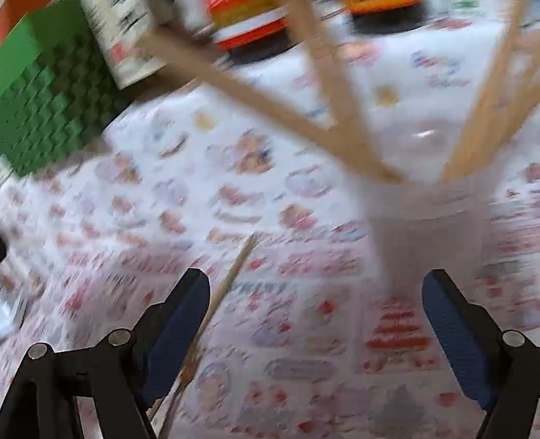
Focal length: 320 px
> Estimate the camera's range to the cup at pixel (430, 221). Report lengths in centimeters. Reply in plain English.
The depth of the cup at pixel (430, 221) is 13.0 cm.
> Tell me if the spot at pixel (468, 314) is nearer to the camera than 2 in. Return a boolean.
false
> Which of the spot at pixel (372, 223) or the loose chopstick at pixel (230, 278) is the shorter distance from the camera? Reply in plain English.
Of the spot at pixel (372, 223) and the loose chopstick at pixel (230, 278), the one in front from the camera's view is the spot at pixel (372, 223).
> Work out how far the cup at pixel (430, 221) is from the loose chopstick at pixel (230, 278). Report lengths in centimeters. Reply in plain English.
From the cup at pixel (430, 221) to the loose chopstick at pixel (230, 278) it is 18.6 cm.
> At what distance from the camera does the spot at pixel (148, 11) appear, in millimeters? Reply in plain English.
Looking through the camera, the spot at pixel (148, 11) is about 205 mm away.
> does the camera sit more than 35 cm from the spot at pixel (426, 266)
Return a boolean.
false
